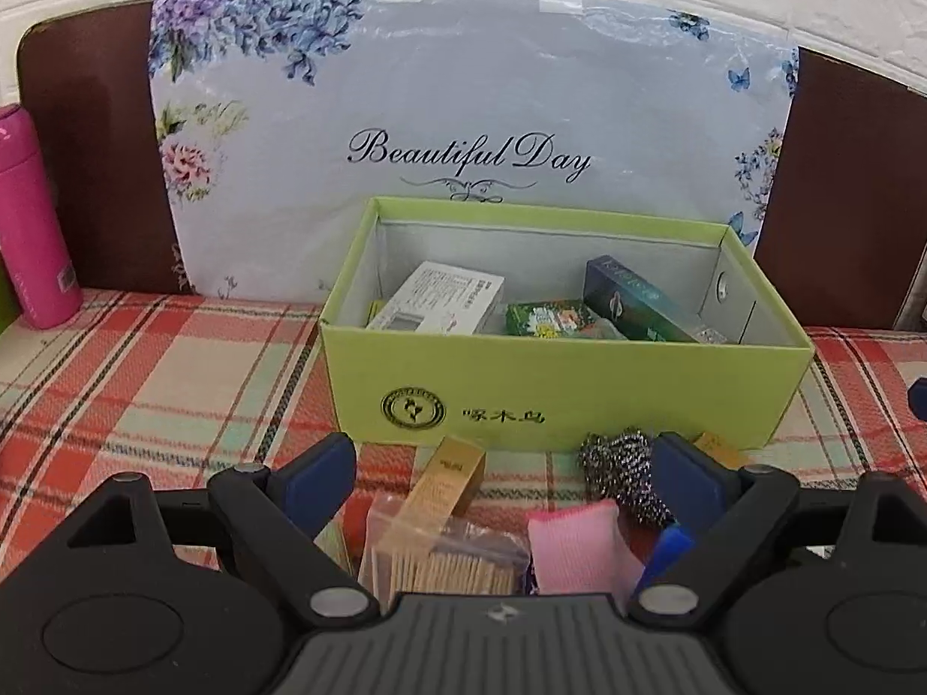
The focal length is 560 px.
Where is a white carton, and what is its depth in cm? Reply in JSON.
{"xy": [439, 297], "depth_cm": 38.7}
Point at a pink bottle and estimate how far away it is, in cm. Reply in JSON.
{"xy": [26, 217], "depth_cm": 32.9}
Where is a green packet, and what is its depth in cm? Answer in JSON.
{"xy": [555, 318], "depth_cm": 41.1}
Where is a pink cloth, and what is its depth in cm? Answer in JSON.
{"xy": [582, 547], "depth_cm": 23.5}
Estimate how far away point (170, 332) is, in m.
0.39
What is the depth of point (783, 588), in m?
0.06
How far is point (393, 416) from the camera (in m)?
0.31
